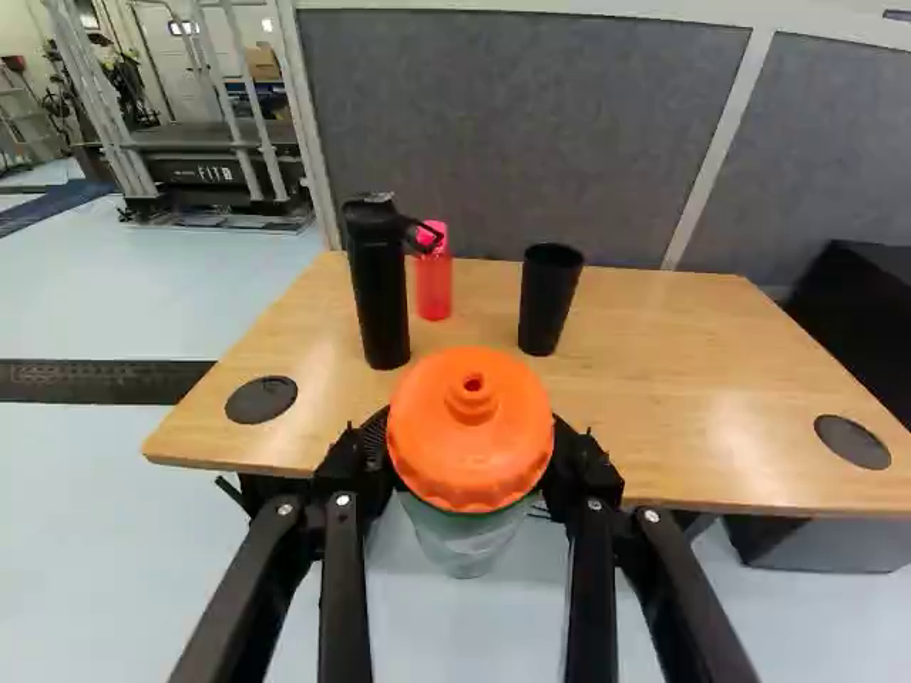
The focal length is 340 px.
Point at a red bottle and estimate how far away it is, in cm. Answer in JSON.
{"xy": [433, 283], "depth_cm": 61.1}
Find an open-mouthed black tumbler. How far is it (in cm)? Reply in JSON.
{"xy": [548, 300], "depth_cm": 50.2}
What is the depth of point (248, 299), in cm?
192.2
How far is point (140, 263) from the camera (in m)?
2.219
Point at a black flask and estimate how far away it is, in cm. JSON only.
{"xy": [379, 292], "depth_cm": 45.4}
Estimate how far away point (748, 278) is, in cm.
86.2
